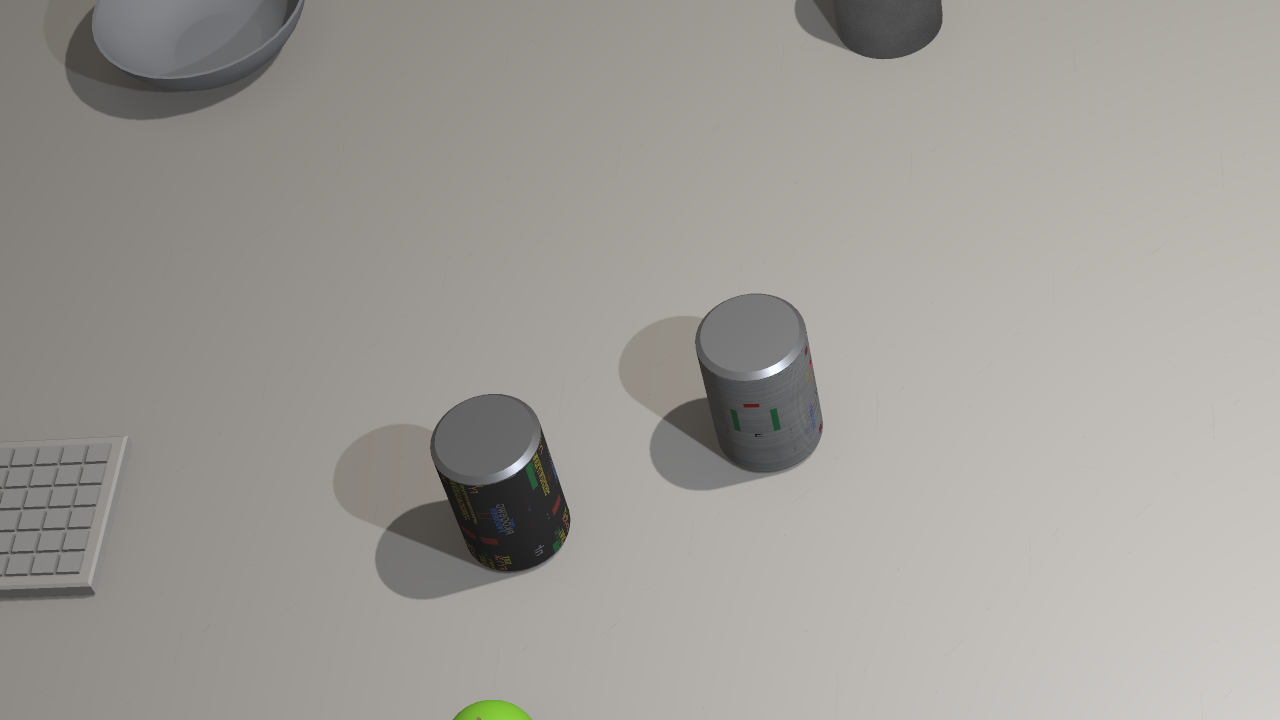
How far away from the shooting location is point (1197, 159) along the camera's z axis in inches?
69.09

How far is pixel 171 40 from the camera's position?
79.59 inches

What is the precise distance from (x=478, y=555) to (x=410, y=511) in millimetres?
77

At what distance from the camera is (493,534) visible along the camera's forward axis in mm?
1590

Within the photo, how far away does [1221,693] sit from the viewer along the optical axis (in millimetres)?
1482

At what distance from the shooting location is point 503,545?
1600 millimetres

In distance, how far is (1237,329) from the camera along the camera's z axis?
165.3cm

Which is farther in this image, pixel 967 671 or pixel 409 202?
pixel 409 202

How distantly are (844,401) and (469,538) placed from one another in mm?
279

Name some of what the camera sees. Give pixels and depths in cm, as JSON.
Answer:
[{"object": "bowl", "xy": [192, 38], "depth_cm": 202.0}]

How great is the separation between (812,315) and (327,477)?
36.6 cm

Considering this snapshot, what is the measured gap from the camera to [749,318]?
1.59m

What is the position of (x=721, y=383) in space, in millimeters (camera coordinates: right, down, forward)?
(53, 15, 1574)

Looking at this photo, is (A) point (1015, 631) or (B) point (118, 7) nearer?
(A) point (1015, 631)

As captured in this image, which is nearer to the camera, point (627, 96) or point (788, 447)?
point (788, 447)

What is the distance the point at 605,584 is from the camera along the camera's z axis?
63.39 inches

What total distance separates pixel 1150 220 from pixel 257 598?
0.69 metres

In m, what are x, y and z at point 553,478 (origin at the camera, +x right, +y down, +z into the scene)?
(-0.058, 0.079, 1.595)
